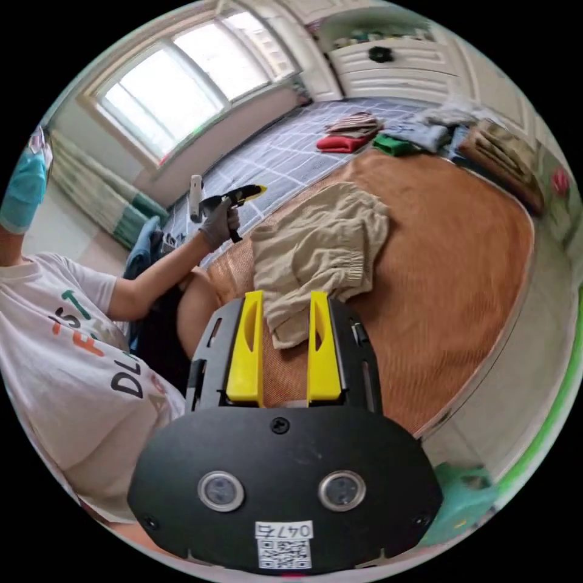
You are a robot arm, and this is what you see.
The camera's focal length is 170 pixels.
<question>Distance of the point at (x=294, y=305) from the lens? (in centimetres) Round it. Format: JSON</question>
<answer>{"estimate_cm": 32}</answer>
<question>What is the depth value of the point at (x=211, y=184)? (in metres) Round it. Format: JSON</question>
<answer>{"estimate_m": 1.08}</answer>
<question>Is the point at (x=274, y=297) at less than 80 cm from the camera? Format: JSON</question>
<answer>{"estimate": true}</answer>
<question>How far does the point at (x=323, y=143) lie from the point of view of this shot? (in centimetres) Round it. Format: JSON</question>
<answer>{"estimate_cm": 56}</answer>
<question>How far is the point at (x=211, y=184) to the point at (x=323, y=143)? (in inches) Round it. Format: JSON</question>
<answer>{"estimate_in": 37}</answer>
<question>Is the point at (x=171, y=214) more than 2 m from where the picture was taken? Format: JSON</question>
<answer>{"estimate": false}</answer>
